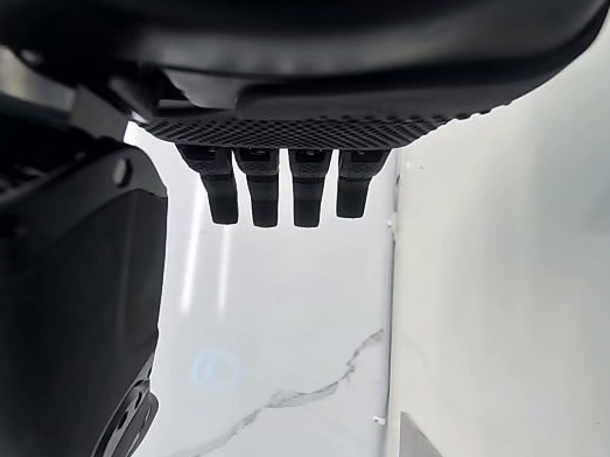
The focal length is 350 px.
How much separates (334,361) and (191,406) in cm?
17.6

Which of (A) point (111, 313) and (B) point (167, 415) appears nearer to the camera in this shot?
(A) point (111, 313)

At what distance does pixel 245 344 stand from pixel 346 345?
0.401 ft

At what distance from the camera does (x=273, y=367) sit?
42.1 cm

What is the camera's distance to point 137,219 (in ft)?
0.223

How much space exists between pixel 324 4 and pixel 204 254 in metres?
0.419

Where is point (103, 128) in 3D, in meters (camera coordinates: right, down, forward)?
(-0.035, -0.017, 0.058)

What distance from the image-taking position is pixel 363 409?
1.345ft

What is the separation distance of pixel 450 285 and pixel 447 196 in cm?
8.1

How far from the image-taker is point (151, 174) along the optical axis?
7.2cm

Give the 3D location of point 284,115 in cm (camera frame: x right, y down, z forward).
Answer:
(-0.4, -2.1, 6.5)

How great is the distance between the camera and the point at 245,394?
0.415 m

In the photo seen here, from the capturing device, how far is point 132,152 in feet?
0.214

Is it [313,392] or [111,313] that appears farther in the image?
[313,392]

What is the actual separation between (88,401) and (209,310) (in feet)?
1.251

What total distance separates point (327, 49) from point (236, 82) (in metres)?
0.015

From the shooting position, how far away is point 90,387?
0.062 metres

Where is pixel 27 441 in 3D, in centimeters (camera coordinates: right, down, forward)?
(-4.4, 3.4, 5.2)

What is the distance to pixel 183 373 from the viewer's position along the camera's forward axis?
1.349 ft

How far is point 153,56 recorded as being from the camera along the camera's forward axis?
0.163 ft
